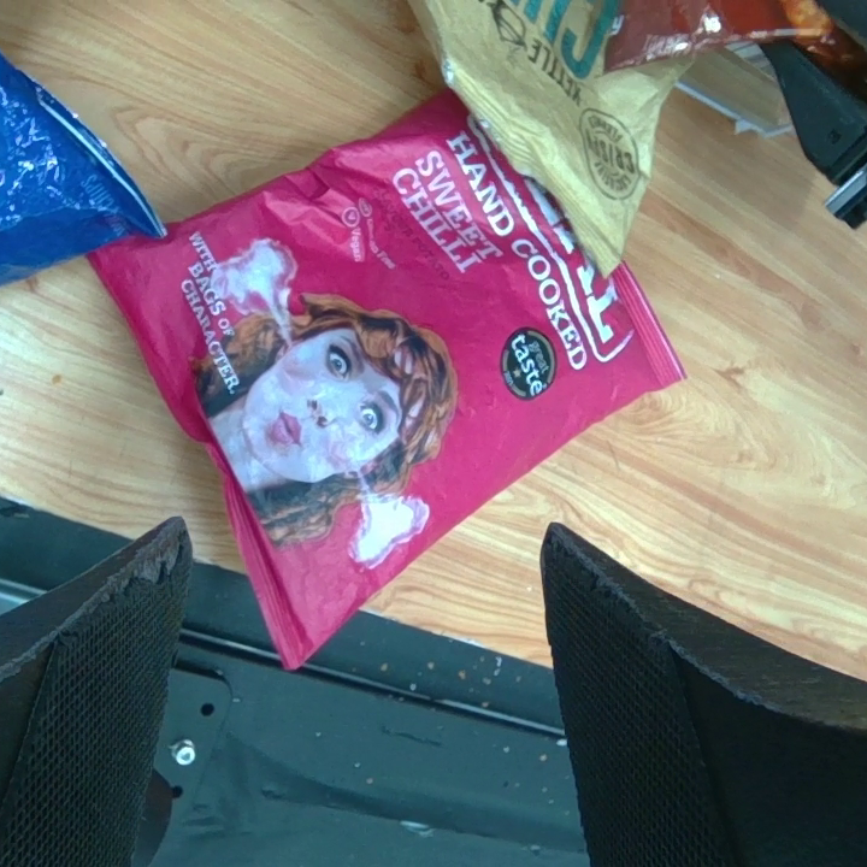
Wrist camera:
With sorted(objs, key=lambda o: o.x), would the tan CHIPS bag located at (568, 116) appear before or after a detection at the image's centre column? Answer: after
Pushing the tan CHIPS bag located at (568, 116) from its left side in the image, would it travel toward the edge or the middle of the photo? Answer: the edge
